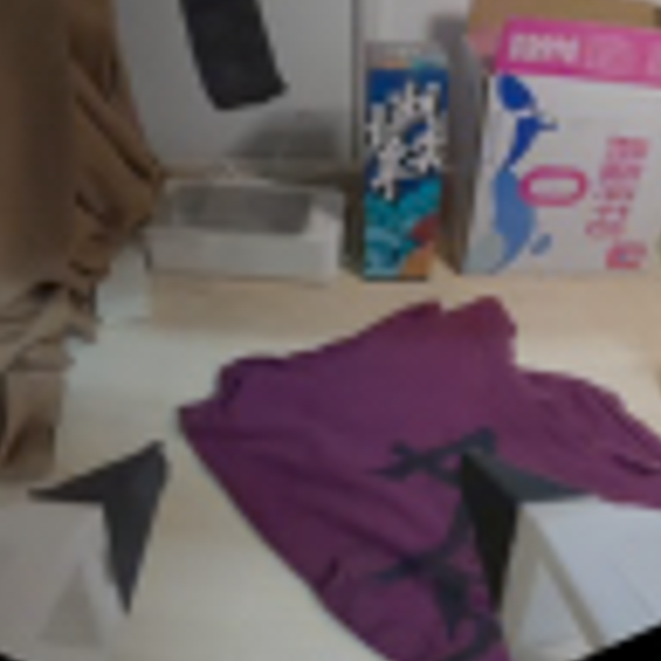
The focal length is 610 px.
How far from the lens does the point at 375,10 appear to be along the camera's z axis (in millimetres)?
585

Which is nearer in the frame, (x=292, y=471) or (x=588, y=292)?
(x=292, y=471)

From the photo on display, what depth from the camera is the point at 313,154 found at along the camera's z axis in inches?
28.45

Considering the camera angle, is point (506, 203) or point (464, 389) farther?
point (506, 203)

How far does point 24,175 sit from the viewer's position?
363 mm

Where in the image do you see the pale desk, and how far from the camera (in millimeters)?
[265, 595], 390 millimeters

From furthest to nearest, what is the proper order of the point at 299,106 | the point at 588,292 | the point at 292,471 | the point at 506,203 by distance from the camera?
the point at 299,106
the point at 588,292
the point at 506,203
the point at 292,471

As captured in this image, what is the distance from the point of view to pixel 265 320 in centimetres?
58.2

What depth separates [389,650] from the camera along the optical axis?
1.177 ft

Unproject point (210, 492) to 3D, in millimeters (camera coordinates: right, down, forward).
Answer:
(-89, 128, 448)

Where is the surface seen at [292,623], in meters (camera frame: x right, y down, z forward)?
(-0.022, 0.203, 0.375)

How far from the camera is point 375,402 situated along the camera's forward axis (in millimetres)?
492

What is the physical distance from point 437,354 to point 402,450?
0.321 feet

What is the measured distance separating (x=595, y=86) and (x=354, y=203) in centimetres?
31.9

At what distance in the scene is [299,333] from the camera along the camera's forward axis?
0.57 metres

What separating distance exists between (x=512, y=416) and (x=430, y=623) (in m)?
0.19

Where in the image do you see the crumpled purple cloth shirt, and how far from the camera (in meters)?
(430,457), 0.463 meters

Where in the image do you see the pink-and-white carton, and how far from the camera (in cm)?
(574, 134), 49.3 cm

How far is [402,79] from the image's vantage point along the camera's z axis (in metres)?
0.46

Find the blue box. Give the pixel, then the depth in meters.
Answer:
[409,154], 0.511 meters

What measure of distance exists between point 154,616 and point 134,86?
1.926ft

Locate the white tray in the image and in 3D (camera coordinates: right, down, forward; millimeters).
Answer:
[244,230], at (-88, -100, 605)
